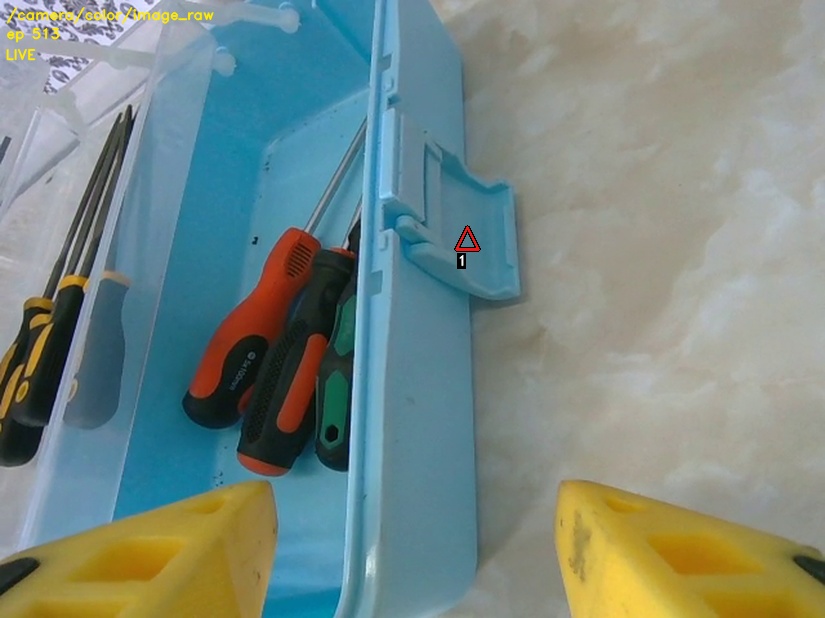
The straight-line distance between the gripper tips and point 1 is 118 mm.
